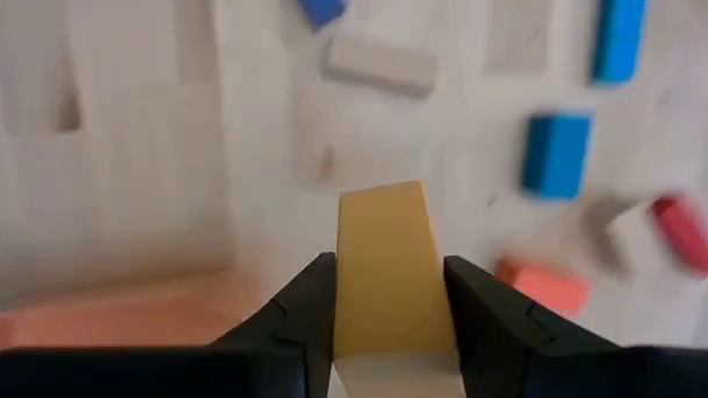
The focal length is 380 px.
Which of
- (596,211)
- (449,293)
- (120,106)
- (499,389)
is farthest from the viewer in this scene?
(596,211)

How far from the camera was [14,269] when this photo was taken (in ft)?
0.885

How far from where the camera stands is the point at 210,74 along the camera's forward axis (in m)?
0.258

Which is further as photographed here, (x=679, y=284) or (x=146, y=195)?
(x=679, y=284)

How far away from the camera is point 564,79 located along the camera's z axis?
0.282 meters

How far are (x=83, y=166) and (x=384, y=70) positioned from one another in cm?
21.8

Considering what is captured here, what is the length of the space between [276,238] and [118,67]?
0.513 feet

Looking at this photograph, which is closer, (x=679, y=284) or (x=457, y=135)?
(x=457, y=135)

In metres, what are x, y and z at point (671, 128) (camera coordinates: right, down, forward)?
(0.251, -0.055, 0.297)

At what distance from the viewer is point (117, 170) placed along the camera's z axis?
0.866 feet

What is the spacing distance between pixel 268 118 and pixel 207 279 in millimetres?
127

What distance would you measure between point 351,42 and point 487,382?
228 mm

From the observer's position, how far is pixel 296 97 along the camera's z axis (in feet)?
0.873

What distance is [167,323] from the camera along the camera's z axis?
0.775ft

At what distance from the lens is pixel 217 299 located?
0.241 meters

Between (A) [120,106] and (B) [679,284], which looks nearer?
(A) [120,106]

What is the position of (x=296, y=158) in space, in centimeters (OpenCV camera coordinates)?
(-4.2, -2.9, 27.4)

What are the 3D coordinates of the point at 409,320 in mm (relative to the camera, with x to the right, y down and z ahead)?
(13, 28, 88)

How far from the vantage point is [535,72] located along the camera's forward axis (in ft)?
0.915

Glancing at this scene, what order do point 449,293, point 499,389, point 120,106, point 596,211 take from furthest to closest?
point 596,211, point 120,106, point 449,293, point 499,389

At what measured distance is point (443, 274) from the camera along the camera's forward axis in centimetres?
9.6

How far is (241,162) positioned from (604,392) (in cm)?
25.7

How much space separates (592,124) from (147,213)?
1.114 ft
